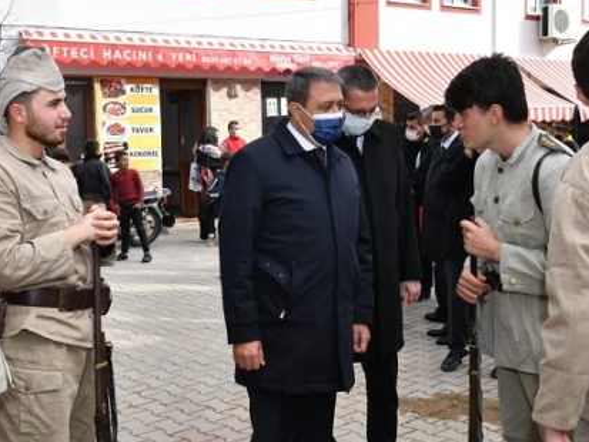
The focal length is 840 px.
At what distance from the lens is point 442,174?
5.57 m

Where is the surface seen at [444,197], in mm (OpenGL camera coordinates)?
(1030, 161, -5845)

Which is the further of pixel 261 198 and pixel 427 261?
pixel 427 261

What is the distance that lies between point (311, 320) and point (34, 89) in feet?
4.71

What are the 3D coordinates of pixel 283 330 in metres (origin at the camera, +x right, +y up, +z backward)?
(-0.05, -0.45, -3.43)

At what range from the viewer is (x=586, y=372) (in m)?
2.33

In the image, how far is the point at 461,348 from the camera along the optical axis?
660cm

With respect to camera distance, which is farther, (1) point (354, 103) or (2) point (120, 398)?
(2) point (120, 398)

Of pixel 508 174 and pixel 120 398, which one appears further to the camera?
pixel 120 398

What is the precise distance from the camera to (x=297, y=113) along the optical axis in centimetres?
356

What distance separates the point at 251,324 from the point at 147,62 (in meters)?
11.9

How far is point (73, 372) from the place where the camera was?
3.23 metres

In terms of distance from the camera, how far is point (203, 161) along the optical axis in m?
14.3

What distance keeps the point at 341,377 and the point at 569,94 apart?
60.6ft

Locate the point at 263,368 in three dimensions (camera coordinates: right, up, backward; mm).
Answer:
(-130, -610, -3435)

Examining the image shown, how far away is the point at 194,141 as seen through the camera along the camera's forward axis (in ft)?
54.4

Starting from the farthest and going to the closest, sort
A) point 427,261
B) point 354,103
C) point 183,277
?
point 183,277, point 427,261, point 354,103

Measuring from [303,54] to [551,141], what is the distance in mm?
13724

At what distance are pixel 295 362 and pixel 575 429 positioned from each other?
1.23 metres

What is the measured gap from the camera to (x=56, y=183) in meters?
3.36

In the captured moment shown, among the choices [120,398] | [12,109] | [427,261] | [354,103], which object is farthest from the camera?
[427,261]

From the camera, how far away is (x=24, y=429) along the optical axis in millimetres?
3082

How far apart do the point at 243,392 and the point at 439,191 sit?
1.98m
